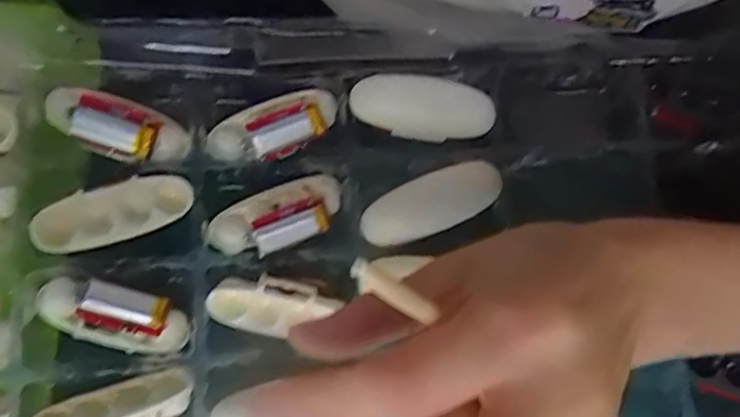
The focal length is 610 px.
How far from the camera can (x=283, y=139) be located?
0.932ft

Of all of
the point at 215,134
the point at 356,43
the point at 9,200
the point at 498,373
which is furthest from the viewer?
the point at 356,43

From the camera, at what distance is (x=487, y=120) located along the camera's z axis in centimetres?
28.8

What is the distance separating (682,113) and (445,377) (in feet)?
0.784

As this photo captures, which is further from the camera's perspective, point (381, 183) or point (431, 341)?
point (381, 183)

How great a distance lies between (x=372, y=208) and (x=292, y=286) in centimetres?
5.2

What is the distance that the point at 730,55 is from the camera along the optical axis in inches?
12.21

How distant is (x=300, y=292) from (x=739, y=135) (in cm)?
22.6

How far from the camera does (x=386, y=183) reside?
294 mm

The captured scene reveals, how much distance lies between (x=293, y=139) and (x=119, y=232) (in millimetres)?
87

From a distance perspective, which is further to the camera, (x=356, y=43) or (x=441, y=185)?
(x=356, y=43)

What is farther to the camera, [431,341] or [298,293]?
[298,293]

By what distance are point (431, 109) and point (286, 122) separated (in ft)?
0.225

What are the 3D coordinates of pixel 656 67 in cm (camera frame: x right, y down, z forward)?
(14.4, -7.0, 30.4)

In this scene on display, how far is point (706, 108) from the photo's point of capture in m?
0.302

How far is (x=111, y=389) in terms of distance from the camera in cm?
26.3

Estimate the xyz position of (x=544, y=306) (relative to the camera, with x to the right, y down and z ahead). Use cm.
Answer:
(4.1, 2.3, 14.4)

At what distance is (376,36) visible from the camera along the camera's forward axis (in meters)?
0.454

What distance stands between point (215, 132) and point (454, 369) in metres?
0.197

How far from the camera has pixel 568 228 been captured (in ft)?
0.649

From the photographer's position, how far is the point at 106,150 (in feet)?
0.900

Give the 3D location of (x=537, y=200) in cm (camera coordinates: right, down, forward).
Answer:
(8.6, -0.4, 31.1)

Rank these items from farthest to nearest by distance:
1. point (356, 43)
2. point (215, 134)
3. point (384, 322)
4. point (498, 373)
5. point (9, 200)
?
point (356, 43) > point (215, 134) > point (9, 200) > point (384, 322) > point (498, 373)
